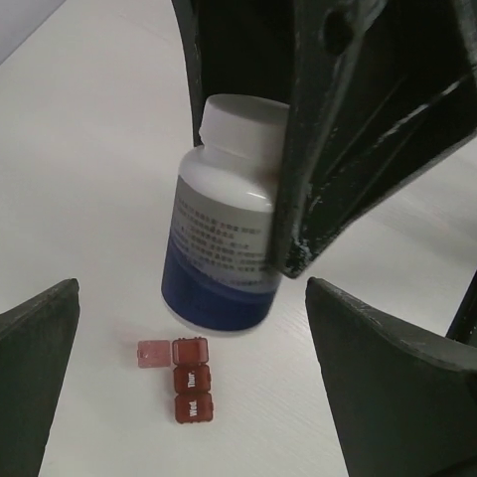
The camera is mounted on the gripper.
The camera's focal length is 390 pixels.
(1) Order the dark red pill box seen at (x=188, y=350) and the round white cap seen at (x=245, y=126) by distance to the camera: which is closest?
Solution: The round white cap sits closer.
